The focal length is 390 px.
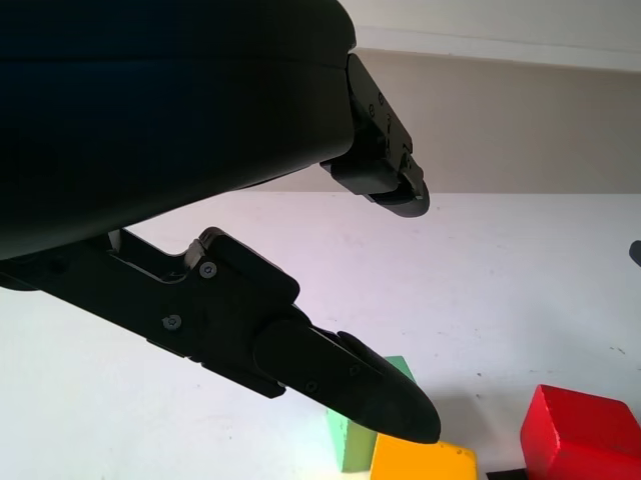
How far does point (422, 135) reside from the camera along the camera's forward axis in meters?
0.62

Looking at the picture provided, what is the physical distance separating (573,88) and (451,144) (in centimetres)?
19.8

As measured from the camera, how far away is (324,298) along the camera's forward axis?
400 mm

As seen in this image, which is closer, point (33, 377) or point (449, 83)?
point (33, 377)

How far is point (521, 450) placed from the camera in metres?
0.25

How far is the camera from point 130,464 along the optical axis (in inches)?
9.25

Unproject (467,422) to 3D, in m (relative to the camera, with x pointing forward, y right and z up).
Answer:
(0.273, 0.103, -0.130)

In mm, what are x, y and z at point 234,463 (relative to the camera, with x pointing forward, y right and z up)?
(238, -52, -138)

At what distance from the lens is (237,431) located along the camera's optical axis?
0.26 m

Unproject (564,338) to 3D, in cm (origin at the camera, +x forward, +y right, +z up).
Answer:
(37.0, 23.2, -9.7)

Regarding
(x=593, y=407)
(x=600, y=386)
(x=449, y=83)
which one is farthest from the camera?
(x=449, y=83)

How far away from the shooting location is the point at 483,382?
0.31 meters

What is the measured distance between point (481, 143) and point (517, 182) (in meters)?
0.10

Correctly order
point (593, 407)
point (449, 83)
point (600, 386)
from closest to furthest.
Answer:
point (593, 407), point (600, 386), point (449, 83)

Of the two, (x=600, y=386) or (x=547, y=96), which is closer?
(x=600, y=386)

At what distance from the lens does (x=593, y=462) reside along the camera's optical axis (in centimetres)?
20.5

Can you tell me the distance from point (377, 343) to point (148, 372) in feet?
0.62

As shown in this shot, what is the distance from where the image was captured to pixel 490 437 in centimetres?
26.1

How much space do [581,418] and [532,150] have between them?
0.54 m

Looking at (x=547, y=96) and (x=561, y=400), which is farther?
(x=547, y=96)

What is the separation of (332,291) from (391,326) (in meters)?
0.07

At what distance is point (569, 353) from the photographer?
0.35 m

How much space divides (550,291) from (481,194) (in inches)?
10.47
